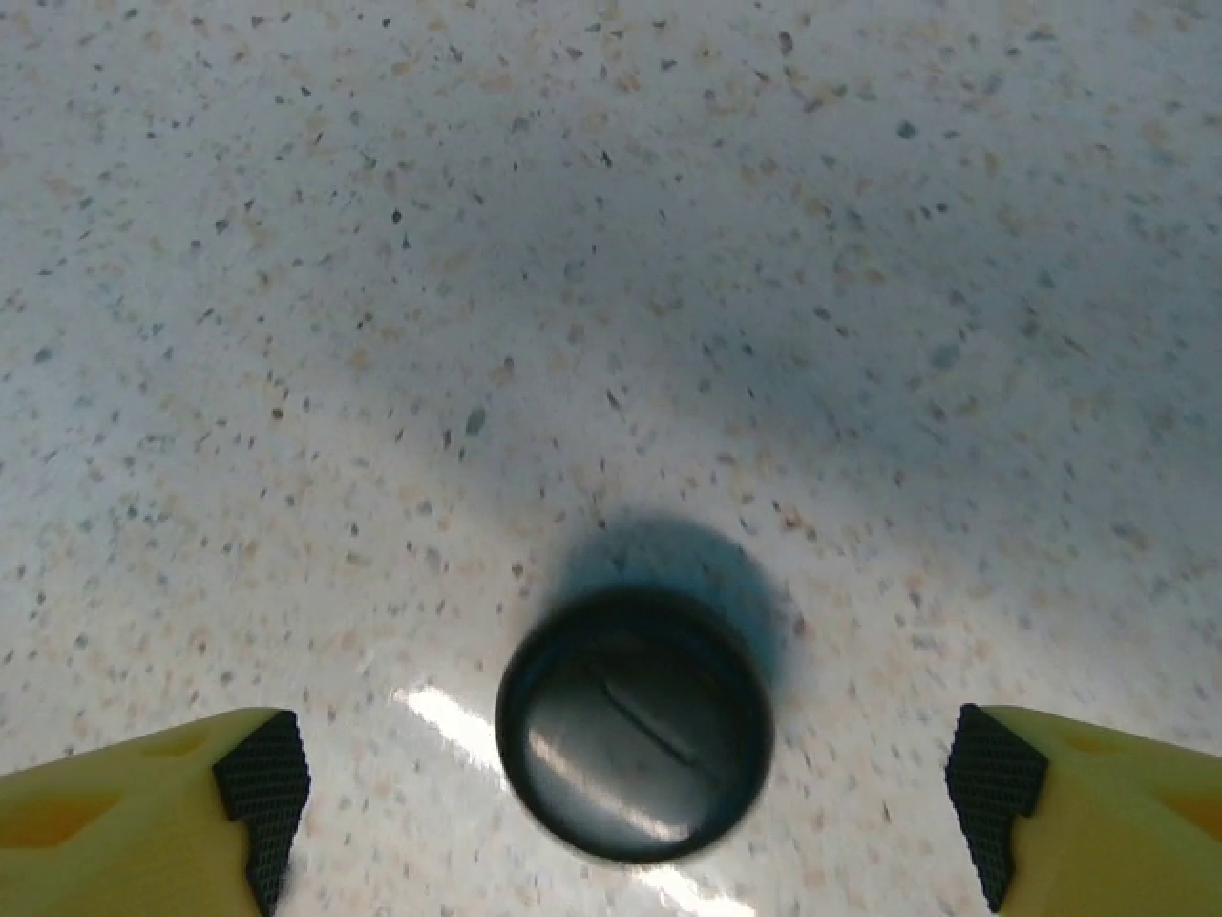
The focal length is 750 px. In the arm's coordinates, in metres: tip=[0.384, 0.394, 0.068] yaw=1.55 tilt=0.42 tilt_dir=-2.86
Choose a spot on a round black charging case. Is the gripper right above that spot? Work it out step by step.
Round black charging case: at (636, 723)
Where the gripper would land: (648, 665)
Error right in the image ≈ -0.002 m
Error up in the image ≈ -0.010 m
Image right, in the arm's axes = (cos(yaw), sin(yaw)) = (cos(1.55), sin(1.55)) = (0.021, 1.000)
Image up, in the arm's axes = (-sin(yaw), cos(yaw)) = (-1.000, 0.021)
Move = error right × image right + error up × image up = -0.002 × (0.021, 1.000) + (-0.010) × (-1.000, 0.021) = (0.010, -0.002) m
New position = tip + move = (0.384, 0.394) + (0.010, -0.002) = (0.394, 0.392) m
Length of the move = √(0.010² + (-0.002)²) = 0.010 m
Lined up (within 0.02 m)? 0.010 < 0.02, so yes
